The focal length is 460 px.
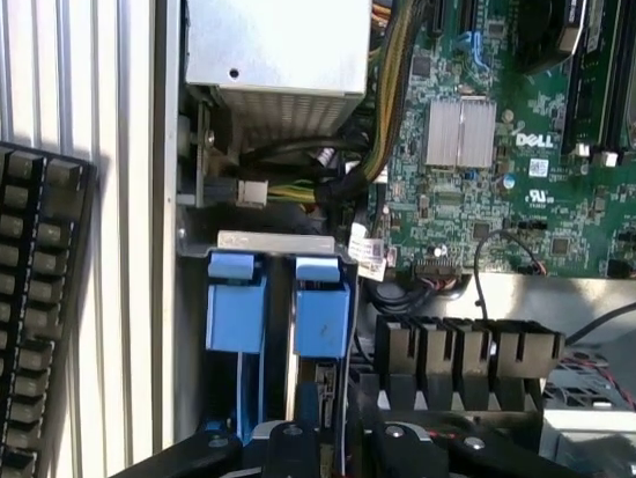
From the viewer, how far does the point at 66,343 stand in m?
0.322

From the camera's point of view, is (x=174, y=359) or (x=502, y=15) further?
(x=502, y=15)

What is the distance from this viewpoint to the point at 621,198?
328 millimetres

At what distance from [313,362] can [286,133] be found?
123mm

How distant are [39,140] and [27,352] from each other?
0.484ft

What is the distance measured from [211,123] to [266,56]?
46mm

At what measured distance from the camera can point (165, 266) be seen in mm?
158

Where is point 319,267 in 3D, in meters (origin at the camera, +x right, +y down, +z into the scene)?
(0.001, 0.011, 0.171)

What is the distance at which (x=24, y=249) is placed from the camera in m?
0.290

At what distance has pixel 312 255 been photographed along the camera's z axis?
0.177 metres

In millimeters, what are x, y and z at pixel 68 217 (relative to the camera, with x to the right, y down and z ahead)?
(-167, -15, 298)

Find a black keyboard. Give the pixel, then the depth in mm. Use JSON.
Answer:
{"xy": [1, 323], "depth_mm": 296}

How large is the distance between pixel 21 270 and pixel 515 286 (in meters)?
0.347

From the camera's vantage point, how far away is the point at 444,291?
1.114 feet

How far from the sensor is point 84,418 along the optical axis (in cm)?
34.1

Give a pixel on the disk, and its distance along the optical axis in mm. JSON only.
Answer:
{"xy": [322, 317], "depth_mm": 178}

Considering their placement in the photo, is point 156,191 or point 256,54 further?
point 156,191

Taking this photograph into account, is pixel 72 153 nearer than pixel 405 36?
No

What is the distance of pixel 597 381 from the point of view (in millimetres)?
292
